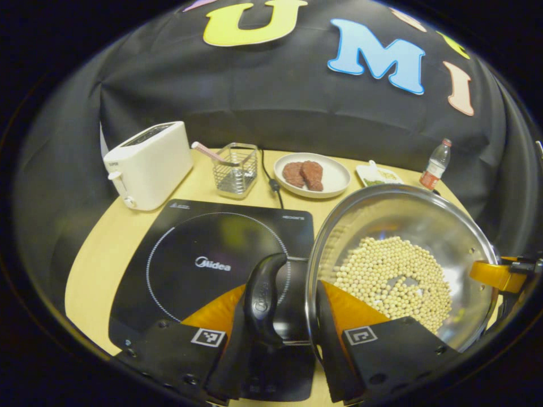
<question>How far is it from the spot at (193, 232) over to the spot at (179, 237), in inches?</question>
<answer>Roughly 1.0 in in a straight line.</answer>
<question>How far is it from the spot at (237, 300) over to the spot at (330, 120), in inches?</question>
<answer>Roughly 23.2 in in a straight line.</answer>
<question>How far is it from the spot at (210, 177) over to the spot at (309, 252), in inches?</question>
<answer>Roughly 14.5 in in a straight line.</answer>
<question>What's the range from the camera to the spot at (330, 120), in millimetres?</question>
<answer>Around 504 mm.</answer>
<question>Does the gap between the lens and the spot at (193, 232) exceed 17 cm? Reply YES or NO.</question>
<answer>YES</answer>
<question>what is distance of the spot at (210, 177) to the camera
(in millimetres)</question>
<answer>It's about 491 mm away.</answer>
